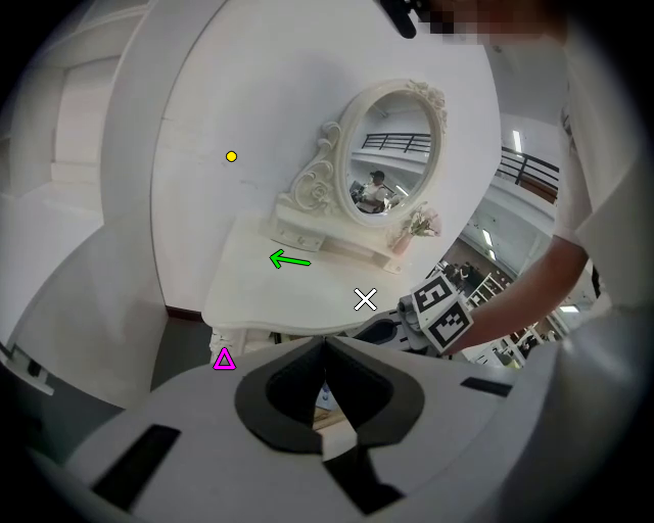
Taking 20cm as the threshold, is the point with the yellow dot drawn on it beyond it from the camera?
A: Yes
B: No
A

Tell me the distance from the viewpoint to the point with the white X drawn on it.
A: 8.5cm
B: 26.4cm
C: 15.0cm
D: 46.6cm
D

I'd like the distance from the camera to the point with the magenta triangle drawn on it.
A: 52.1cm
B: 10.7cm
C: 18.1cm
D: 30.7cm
D

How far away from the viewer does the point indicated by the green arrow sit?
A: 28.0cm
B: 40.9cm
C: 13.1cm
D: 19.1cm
B

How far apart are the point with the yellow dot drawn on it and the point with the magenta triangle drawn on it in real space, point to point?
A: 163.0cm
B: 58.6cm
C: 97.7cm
B

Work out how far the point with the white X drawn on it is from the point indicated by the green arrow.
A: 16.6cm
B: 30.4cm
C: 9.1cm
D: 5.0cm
B

